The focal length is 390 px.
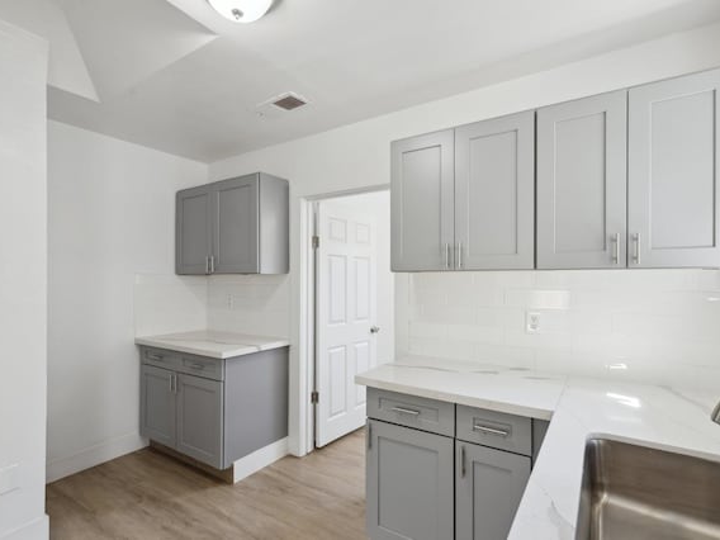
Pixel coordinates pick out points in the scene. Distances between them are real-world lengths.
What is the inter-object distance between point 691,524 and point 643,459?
6.5 inches

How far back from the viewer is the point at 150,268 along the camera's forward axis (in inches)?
131

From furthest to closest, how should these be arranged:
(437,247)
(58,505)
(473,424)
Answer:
(58,505)
(437,247)
(473,424)

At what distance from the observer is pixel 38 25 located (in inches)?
77.3

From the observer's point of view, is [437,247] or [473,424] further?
[437,247]

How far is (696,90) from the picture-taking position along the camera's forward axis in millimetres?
1476

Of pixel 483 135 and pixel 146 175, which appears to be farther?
pixel 146 175

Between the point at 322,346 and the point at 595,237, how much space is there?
85.2 inches

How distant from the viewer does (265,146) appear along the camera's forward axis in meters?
3.33

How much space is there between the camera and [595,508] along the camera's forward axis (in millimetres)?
1100

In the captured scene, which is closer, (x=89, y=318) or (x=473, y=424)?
(x=473, y=424)

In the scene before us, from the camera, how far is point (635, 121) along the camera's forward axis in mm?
1581

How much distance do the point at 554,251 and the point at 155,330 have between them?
3119 mm

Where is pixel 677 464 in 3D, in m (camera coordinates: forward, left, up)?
(1.10, -0.89, -0.54)

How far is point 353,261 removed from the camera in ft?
11.7

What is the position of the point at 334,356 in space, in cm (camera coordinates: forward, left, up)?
(333, 22, -74)

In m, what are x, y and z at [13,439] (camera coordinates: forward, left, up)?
(1.87, 1.67, -0.82)

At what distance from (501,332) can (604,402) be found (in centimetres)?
70

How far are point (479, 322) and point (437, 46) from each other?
4.86ft

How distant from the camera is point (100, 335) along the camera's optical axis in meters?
2.99

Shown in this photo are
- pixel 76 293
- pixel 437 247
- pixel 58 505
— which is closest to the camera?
pixel 437 247

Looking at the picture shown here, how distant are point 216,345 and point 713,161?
2.89 m

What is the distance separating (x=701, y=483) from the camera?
3.52 ft
